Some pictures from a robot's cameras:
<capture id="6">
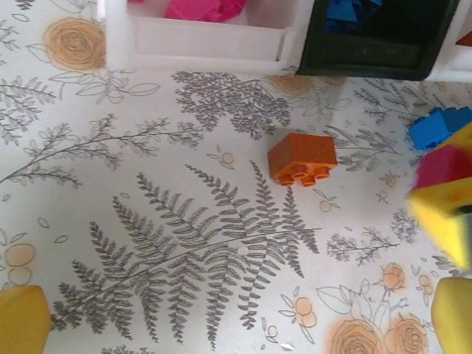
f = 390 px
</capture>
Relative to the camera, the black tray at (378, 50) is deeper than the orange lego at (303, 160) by 0.04 metres.
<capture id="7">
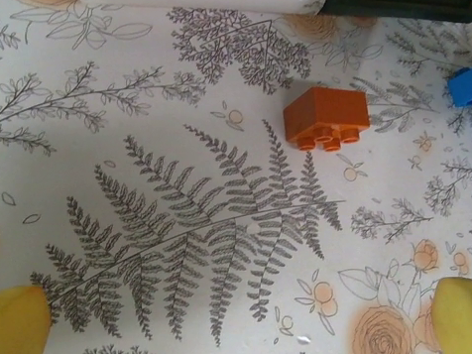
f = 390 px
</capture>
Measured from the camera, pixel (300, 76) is 0.22 metres away.
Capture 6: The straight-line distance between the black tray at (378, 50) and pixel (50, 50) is 0.22 metres.
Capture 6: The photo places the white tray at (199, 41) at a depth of 0.22 metres.
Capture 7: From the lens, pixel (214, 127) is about 0.20 metres away.
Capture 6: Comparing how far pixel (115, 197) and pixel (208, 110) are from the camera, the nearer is pixel (115, 197).
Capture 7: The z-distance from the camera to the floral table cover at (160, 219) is 0.18 metres.
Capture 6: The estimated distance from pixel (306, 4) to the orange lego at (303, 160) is 0.09 metres.
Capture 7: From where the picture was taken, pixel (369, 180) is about 0.22 metres away.
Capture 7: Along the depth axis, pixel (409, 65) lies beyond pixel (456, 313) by 0.17 metres.
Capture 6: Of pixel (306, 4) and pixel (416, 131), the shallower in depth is pixel (306, 4).
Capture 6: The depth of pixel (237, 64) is 0.23 metres.
